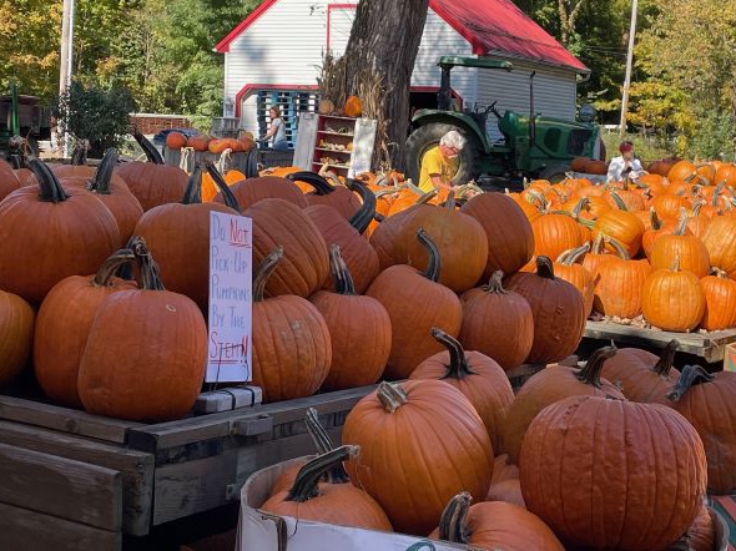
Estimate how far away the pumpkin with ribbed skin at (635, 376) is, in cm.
339.6
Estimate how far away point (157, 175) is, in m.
3.88
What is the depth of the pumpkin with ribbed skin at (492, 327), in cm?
390.6
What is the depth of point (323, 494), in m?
2.30
